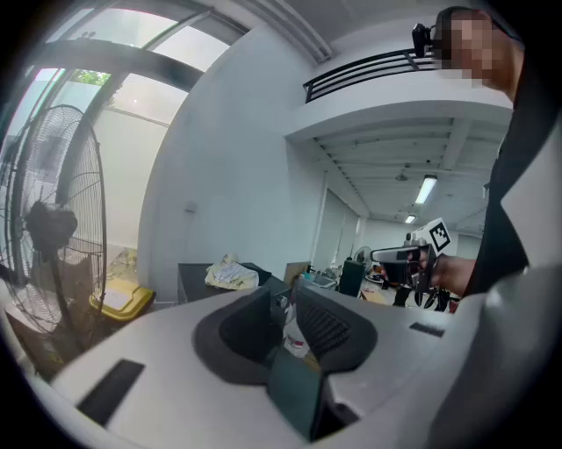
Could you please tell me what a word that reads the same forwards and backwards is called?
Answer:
A word that reads the same forwards and backwards is called a palindrome.
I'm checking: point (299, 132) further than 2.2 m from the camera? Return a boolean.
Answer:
False
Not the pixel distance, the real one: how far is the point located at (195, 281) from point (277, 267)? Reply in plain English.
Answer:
Roughly 1.26 m in a straight line.
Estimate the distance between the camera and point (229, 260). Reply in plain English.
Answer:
I'd estimate 0.82 m.
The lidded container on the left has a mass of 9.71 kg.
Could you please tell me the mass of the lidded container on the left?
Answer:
The lidded container on the left has a mass of 9.71 kg.
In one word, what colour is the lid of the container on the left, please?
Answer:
Yellow
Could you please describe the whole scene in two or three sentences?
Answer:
A pale tabletop fills the foreground, with the dark jaws of a gripper at the bottom centre. A large wire-caged fan stands by tall windows on the left, next to a yellow-lidded container, and a person on the right is holding a device with a black-and-white square marker on it. Behind them are a white wall, a balcony with a black railing and a cluttered room lit by ceiling lights.
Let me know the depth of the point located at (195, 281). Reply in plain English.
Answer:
Approximately 0.60 m.
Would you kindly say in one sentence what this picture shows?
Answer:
It shows a wide-angle view of a white-walled indoor workspace, with a gripper over a pale table and a person standing on the right.
